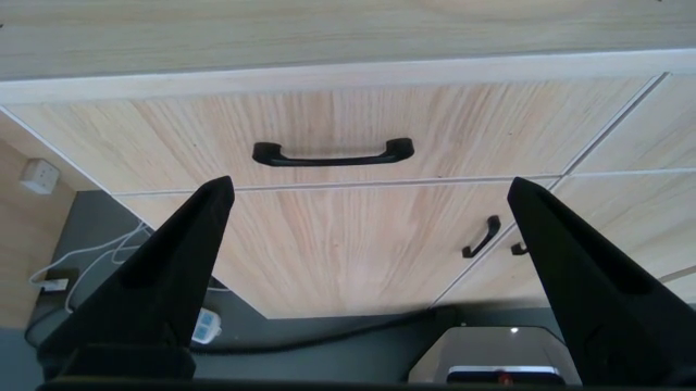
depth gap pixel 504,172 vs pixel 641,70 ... 4.0 inches
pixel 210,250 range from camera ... 4.2 inches
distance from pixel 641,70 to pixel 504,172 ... 4.8 inches
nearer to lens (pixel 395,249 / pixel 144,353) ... pixel 144,353
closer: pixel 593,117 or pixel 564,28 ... pixel 564,28
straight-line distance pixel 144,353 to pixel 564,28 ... 10.2 inches
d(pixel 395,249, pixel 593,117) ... 11.3 inches
